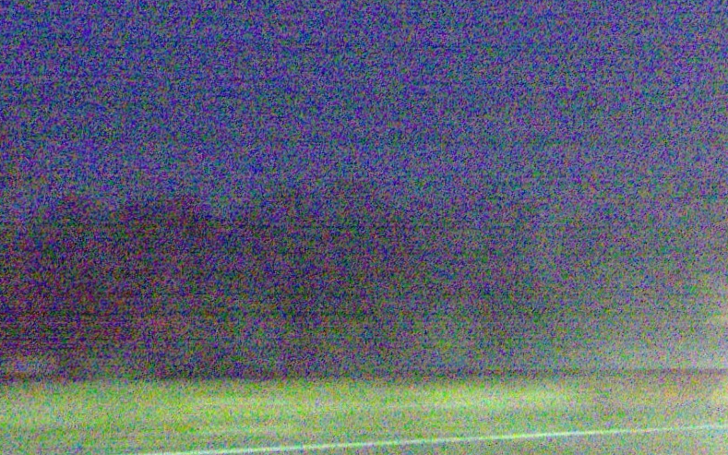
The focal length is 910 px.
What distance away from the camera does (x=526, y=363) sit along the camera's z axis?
17.0 m

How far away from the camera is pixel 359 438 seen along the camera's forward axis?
11.5 meters

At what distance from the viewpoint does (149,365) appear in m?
14.5

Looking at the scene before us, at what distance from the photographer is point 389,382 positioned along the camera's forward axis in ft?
42.1

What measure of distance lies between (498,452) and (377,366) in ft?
10.3

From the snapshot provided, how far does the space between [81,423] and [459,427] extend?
4.69m

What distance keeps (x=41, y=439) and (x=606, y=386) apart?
8207mm

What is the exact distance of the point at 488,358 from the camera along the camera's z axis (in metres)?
16.6

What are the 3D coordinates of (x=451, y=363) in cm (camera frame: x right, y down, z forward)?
(160, 237, 1641)

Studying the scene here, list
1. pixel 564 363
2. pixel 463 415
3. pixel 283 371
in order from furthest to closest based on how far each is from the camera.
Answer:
pixel 283 371 → pixel 564 363 → pixel 463 415

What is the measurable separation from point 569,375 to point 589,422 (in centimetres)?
94

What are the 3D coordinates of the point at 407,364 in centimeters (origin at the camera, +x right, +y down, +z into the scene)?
(77, 233, 1610)

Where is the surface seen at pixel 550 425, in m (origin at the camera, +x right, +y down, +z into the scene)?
(2.67, 2.75, 12.75)

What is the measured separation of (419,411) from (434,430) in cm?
61

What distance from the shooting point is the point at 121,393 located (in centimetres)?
1160

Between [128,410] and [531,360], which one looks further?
[531,360]

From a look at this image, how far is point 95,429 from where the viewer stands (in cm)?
1133

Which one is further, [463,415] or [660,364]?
[660,364]

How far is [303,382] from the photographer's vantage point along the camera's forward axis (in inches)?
490

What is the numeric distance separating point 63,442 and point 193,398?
5.12 feet

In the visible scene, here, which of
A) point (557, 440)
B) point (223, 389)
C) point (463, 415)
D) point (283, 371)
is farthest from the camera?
point (283, 371)

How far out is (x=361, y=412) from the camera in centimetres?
1252

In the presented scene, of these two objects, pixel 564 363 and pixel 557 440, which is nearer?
pixel 557 440
